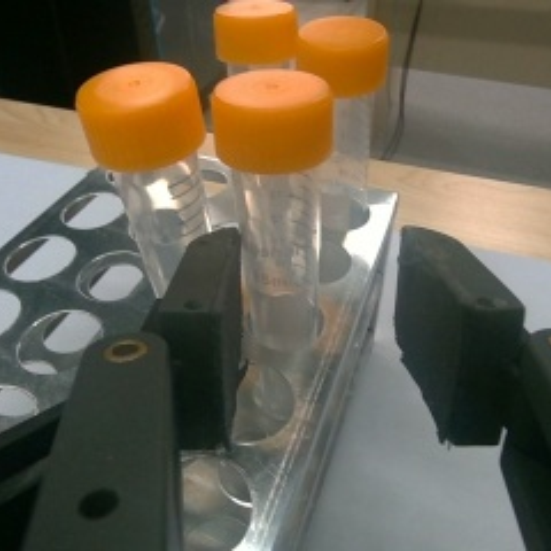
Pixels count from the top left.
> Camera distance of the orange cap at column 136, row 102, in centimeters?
Approx. 8.2 cm.
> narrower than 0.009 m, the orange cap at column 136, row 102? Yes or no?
No.
